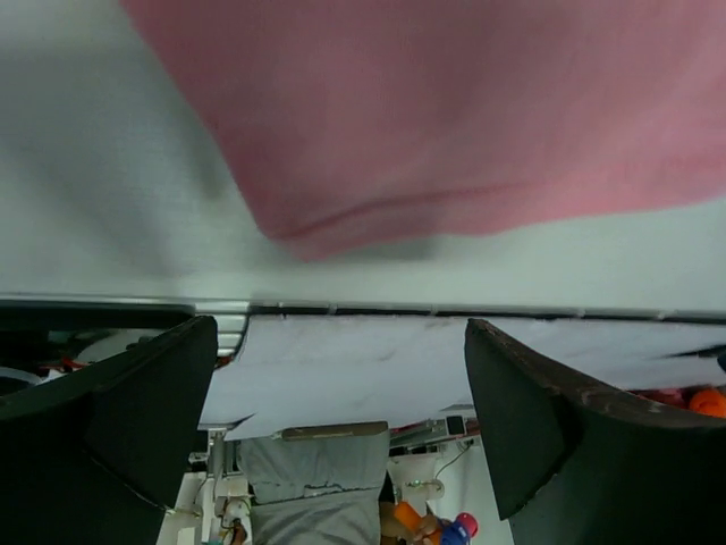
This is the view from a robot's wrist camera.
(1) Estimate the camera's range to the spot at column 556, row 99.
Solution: ~9.8 cm
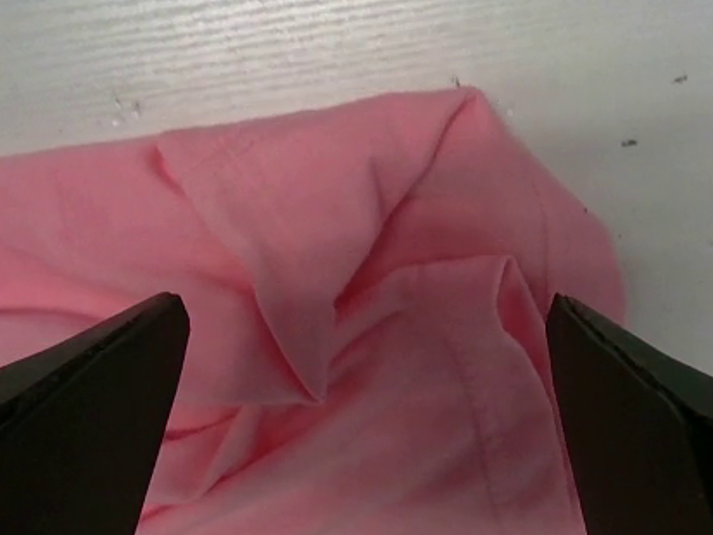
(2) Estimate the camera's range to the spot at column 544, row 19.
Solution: ~17.9 cm
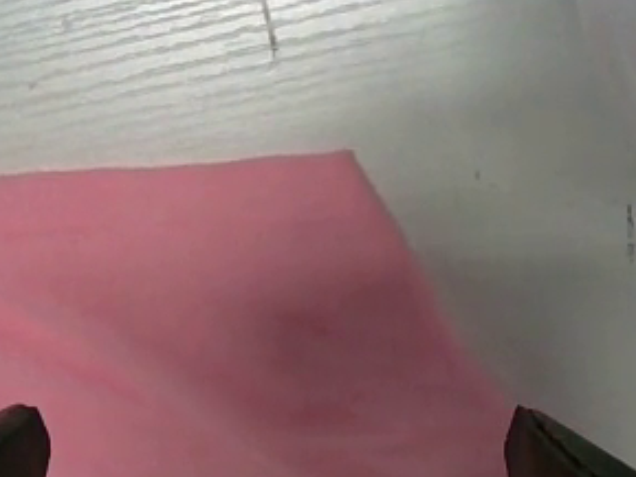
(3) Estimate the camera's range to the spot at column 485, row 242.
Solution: ~22.6 cm
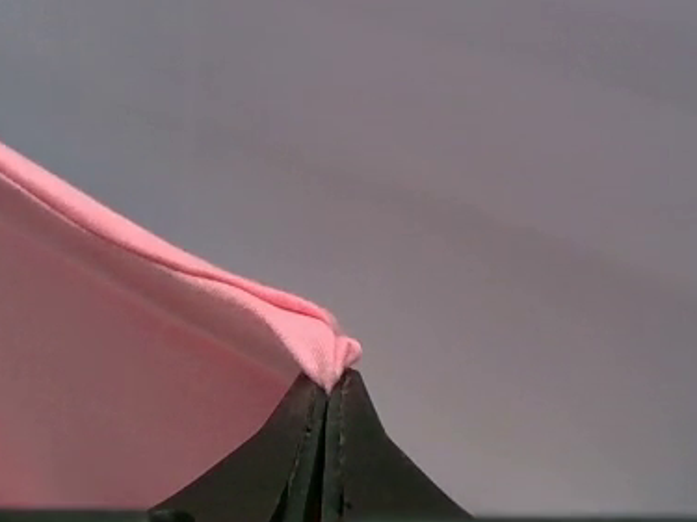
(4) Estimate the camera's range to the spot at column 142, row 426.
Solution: ~19.7 cm
